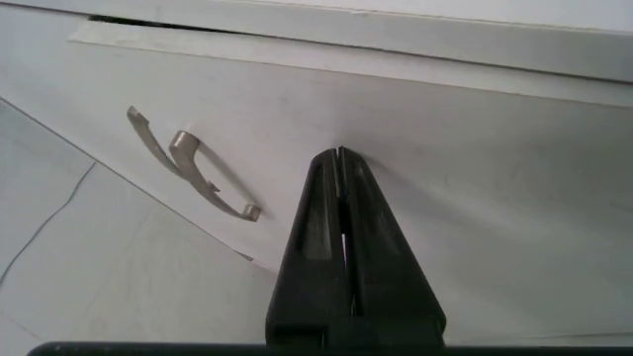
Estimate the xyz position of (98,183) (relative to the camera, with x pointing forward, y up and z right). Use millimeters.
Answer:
(1294, -33, -858)

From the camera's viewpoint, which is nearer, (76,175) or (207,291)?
(207,291)

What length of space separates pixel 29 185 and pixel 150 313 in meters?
0.92

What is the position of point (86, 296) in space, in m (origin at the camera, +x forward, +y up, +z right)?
(1.044, -0.394, -0.732)

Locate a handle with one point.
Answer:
(188,168)

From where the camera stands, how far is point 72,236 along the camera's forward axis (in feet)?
3.91

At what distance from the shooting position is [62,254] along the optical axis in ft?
3.78

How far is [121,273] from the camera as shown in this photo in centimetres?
106.0

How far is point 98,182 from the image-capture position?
1.30m

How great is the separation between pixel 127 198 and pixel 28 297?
0.43 meters

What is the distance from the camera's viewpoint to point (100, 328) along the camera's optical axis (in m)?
0.98

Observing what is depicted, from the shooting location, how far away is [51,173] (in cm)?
139.1

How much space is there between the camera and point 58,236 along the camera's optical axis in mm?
1204

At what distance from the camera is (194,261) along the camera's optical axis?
3.337ft

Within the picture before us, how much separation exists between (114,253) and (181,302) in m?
0.34

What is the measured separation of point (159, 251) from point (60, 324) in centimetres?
36.5

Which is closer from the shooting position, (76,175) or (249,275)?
(249,275)
